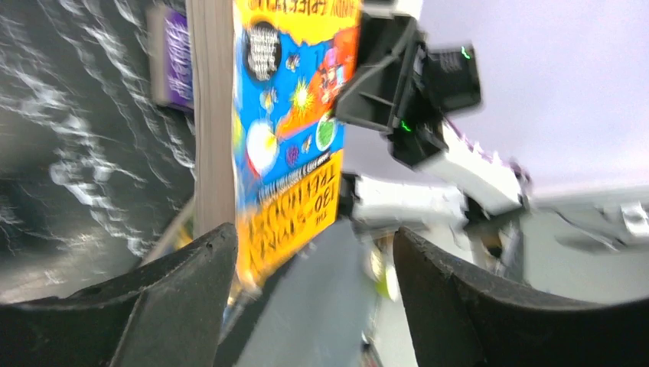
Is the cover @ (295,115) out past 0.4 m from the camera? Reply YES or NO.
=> NO
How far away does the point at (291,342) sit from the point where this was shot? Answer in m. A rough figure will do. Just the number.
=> 0.60
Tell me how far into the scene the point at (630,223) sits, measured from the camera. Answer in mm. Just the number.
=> 662
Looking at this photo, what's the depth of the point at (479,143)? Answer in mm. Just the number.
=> 762
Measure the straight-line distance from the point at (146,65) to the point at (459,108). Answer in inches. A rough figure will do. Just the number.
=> 15
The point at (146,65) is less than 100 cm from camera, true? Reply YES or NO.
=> YES
